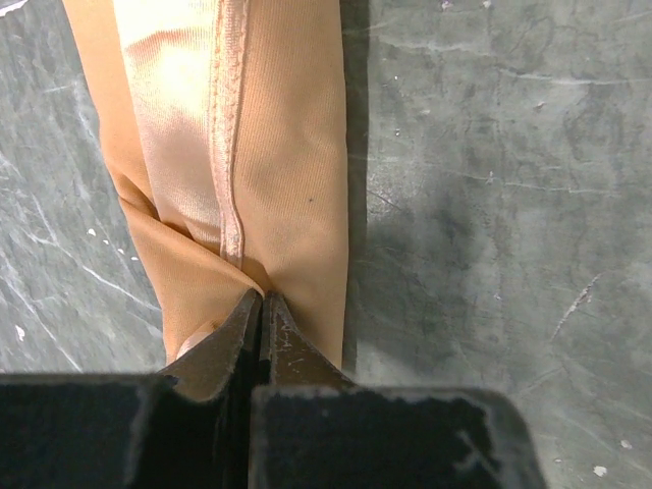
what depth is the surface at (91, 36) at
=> 5.7 in
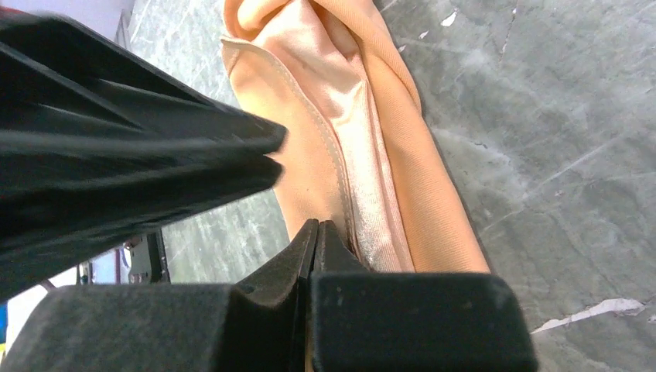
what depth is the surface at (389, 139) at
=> 5.0 in
